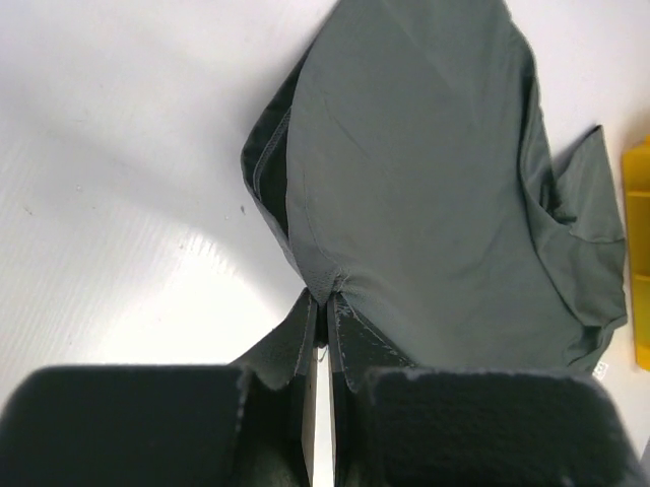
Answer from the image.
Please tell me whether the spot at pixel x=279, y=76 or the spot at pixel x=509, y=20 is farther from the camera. The spot at pixel x=509, y=20 sits farther back.
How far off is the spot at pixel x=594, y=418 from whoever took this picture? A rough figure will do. Depth: 3 cm.
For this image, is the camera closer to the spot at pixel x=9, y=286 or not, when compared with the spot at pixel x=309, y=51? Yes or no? Yes.
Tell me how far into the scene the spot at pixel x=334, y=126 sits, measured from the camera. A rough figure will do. 31 cm or so.
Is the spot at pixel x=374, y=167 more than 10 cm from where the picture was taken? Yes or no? Yes.
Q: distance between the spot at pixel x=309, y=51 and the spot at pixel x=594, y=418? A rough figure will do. They're about 31 cm apart.
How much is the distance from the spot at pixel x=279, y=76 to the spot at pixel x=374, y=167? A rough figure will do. It comes to 10 cm.
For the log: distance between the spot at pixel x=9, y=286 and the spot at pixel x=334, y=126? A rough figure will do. About 24 cm apart.
